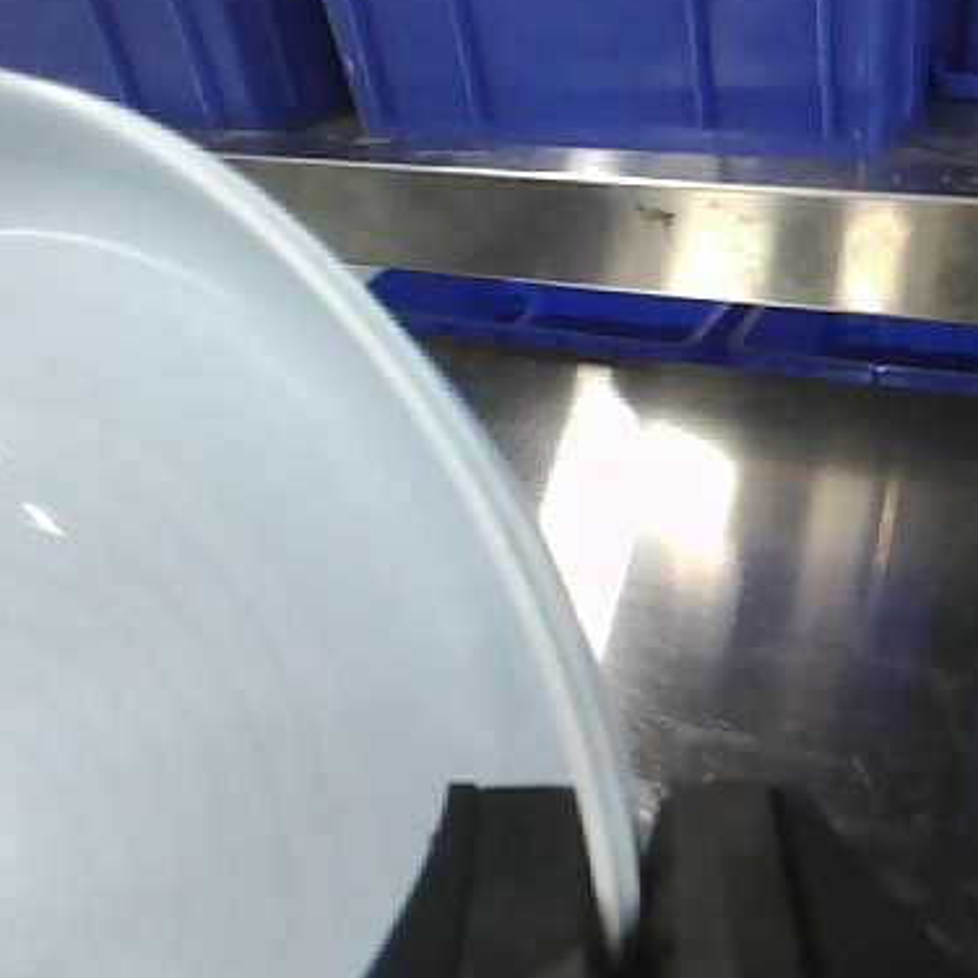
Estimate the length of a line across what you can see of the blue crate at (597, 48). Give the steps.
Physical size ≈ 30.3 cm
Opposite edges: (342, 48), (929, 48)
Apparent size = 929 - 342 = 587 px
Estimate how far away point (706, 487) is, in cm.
58.0
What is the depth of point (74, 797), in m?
0.149
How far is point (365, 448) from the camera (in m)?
0.129
